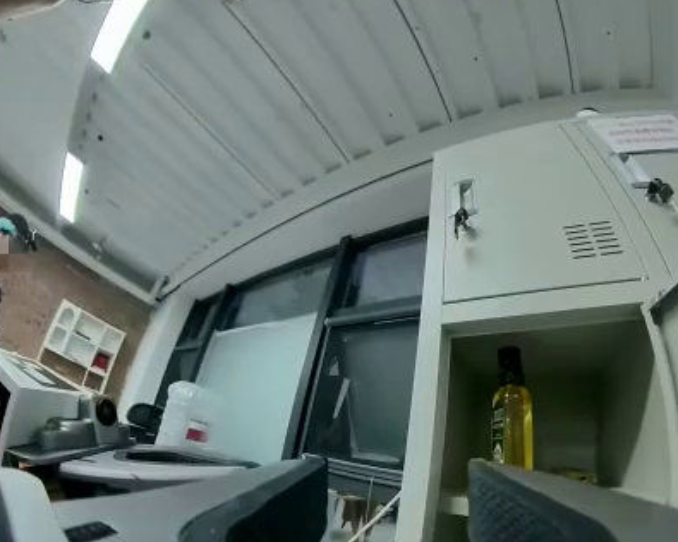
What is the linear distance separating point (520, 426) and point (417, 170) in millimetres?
1512

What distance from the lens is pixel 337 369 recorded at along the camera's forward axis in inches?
56.03

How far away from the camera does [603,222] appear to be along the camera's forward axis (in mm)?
244

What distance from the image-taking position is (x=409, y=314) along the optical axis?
49.31 inches

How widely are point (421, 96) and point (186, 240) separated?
285.0 cm

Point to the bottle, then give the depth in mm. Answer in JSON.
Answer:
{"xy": [512, 412], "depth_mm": 244}

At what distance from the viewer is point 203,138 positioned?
6.275 ft

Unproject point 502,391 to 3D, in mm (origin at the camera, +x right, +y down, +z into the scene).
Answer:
(216, 156, 274)

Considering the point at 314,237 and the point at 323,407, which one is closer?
the point at 323,407

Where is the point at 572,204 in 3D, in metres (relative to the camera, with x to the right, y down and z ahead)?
(0.329, -0.117, 0.290)

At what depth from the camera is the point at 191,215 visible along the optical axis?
2.657 metres

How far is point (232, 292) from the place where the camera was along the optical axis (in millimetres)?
2987

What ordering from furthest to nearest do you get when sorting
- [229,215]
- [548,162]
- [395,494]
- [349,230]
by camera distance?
[229,215], [349,230], [395,494], [548,162]

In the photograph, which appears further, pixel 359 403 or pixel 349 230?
pixel 349 230

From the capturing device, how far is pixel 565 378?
1.368ft

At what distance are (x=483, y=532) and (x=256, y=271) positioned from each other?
2.826 m

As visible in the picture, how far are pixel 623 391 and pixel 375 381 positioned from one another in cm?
116.5

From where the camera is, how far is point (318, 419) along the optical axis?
4.037 ft
